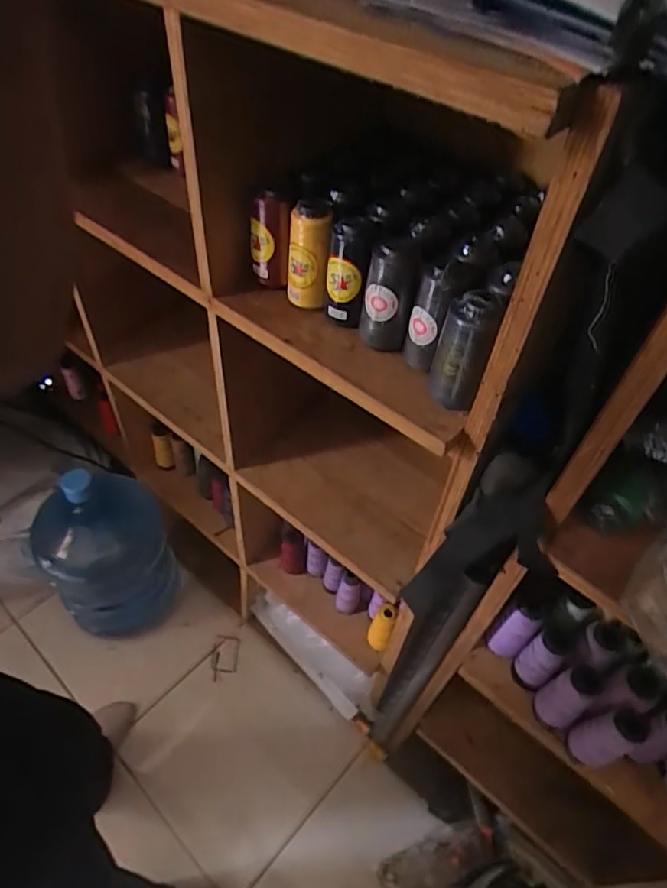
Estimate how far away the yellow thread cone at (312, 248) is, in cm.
59.0
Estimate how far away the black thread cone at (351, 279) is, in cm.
57.4
